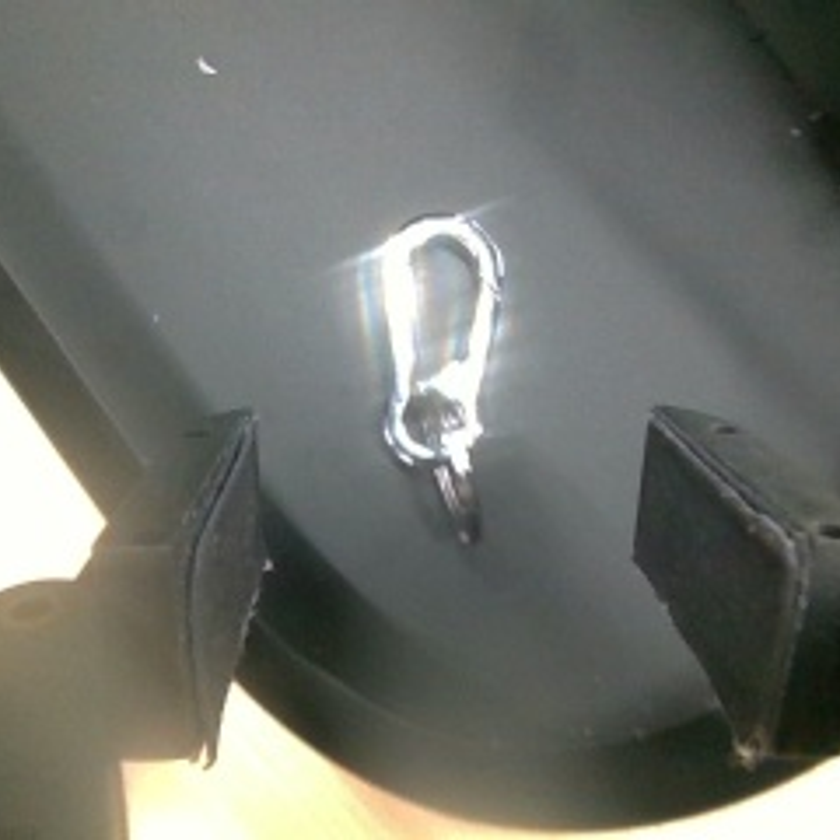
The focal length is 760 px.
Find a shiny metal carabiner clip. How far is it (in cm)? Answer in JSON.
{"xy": [442, 358], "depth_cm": 15.1}
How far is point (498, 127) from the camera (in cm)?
15.1
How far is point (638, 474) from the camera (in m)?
0.15
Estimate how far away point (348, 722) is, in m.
0.14
